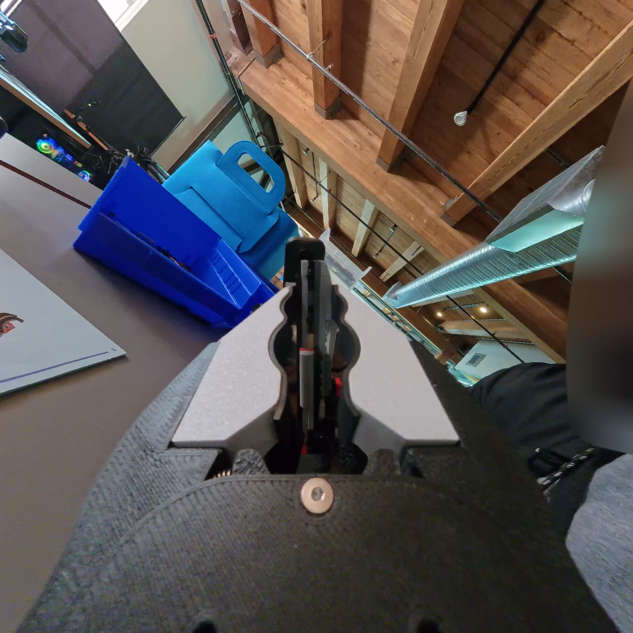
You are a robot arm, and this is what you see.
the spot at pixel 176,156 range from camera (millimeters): 4540
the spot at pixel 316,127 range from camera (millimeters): 3991
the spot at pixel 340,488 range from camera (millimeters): 52
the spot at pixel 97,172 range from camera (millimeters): 2735
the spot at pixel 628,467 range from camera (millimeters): 209
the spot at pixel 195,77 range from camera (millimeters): 3942
